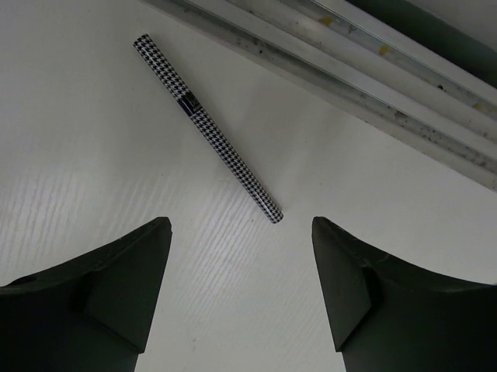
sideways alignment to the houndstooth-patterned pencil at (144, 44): 48 mm left
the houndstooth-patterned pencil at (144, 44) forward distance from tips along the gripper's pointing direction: 72 mm
